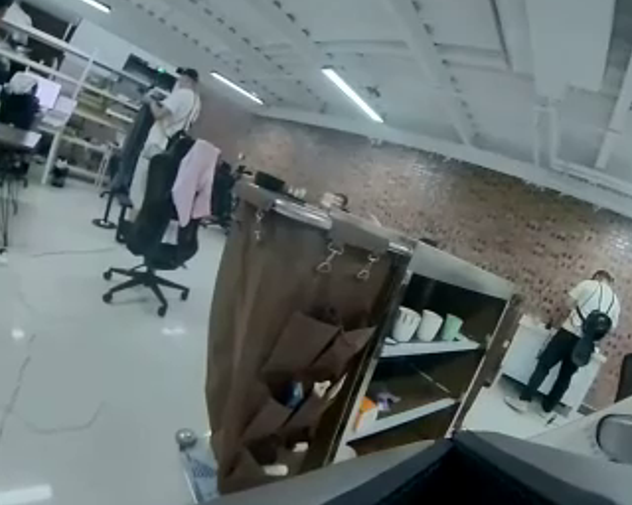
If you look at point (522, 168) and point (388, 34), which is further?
point (522, 168)

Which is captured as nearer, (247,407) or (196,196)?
(247,407)

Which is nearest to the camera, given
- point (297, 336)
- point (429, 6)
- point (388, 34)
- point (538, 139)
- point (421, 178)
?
point (297, 336)

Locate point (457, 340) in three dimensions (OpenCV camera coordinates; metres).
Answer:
(0.525, 0.346, 1.027)

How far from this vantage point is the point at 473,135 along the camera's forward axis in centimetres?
343.9

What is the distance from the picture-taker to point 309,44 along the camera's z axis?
11.468ft

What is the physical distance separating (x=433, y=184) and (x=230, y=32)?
379.8cm

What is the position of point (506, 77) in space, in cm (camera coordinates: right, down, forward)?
(157.7, -167.4, 213.0)

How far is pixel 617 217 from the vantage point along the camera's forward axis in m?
2.22

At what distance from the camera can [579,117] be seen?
6.178 ft

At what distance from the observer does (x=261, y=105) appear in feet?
18.94

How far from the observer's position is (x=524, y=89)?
6.923ft

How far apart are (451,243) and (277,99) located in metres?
4.16

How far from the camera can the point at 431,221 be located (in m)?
3.65

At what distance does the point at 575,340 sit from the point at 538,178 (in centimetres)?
202.9

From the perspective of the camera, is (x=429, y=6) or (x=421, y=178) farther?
(x=421, y=178)

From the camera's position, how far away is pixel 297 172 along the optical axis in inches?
205.38

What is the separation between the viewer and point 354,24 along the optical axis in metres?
2.71

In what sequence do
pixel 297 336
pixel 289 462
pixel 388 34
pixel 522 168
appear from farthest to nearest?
pixel 522 168 → pixel 388 34 → pixel 289 462 → pixel 297 336

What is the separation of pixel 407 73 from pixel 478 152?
1.35 m

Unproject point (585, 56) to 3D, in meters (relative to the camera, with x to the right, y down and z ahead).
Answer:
(1.410, -1.230, 1.079)

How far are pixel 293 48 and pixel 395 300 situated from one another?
3.87m

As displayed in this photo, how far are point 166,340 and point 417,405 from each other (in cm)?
147.7
